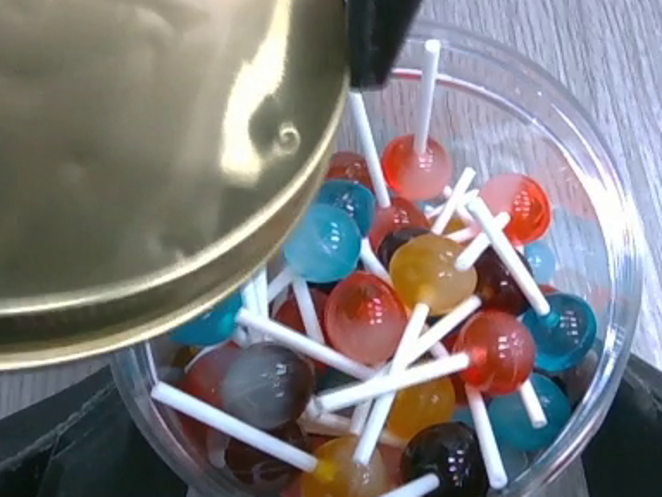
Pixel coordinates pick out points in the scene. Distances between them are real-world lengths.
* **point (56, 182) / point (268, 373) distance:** 4.5cm
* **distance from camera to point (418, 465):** 9.6cm
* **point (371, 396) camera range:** 9.6cm
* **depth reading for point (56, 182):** 7.6cm
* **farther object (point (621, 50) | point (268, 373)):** point (621, 50)
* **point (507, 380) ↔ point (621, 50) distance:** 11.9cm
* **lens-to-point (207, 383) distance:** 10.1cm
